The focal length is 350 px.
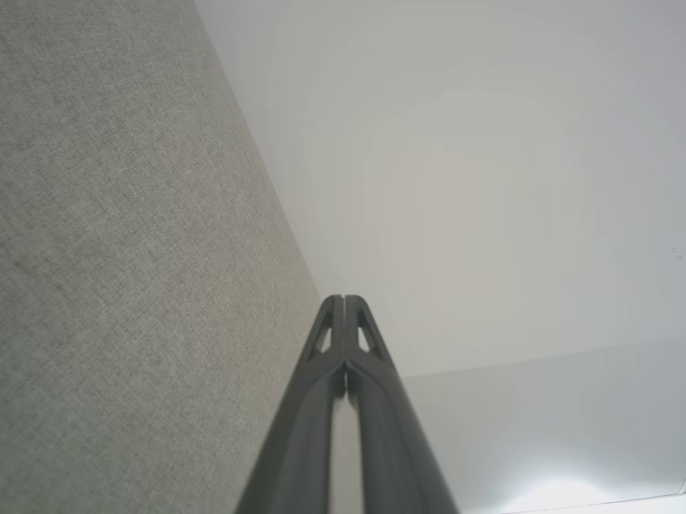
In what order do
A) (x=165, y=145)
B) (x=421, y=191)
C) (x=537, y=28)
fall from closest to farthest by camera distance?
(x=165, y=145) → (x=537, y=28) → (x=421, y=191)

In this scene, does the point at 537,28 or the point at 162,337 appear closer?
the point at 162,337

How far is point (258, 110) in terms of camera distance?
1.695 feet

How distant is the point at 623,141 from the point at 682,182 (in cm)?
11.3

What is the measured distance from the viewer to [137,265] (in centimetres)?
19.5

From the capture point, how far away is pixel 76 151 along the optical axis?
173mm

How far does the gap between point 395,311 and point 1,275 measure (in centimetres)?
63.2

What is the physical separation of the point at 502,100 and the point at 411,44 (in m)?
0.141

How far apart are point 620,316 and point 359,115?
0.590 m

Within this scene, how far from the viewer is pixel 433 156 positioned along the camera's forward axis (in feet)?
1.694

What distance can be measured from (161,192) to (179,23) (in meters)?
0.186

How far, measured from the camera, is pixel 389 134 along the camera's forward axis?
510mm

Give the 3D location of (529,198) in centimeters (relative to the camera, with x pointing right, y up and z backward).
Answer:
(28.3, 8.9, -52.8)

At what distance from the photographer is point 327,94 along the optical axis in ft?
1.609

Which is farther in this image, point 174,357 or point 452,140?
point 452,140

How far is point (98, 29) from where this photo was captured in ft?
0.670

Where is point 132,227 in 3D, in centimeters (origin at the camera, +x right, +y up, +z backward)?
(-11.8, 1.6, -19.7)

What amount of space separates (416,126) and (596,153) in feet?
0.817

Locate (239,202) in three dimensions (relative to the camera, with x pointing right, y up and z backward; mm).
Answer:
(-94, 49, -320)

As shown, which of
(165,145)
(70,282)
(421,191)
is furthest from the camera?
(421,191)

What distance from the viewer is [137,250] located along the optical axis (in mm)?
197

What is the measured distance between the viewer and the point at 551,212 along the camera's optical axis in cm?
53.5

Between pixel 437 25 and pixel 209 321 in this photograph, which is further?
pixel 437 25
